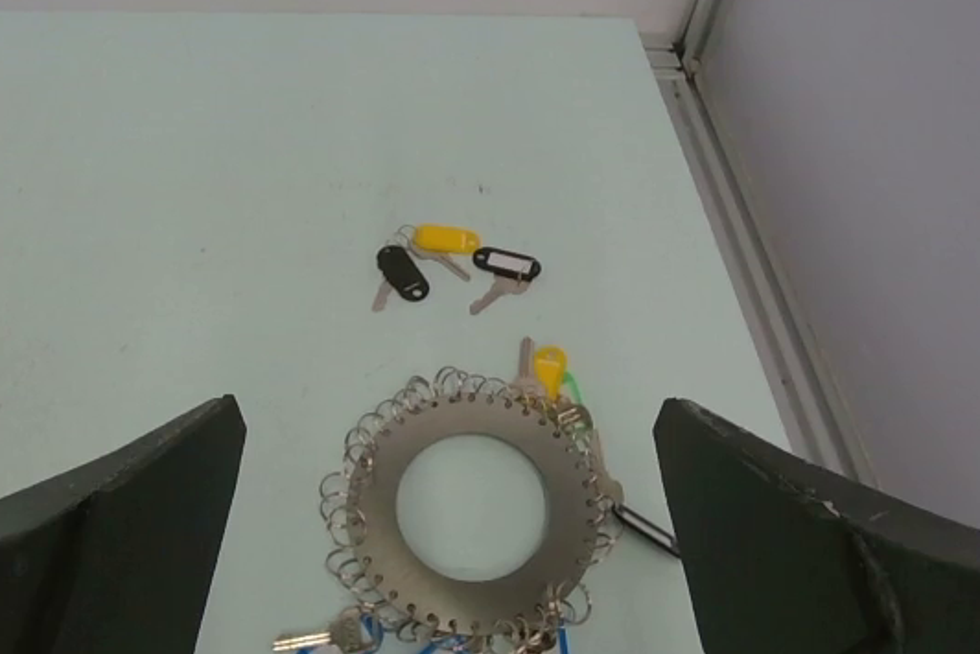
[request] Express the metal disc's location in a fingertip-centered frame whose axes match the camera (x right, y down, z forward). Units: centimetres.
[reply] (0.9, 12.7, 22.4)
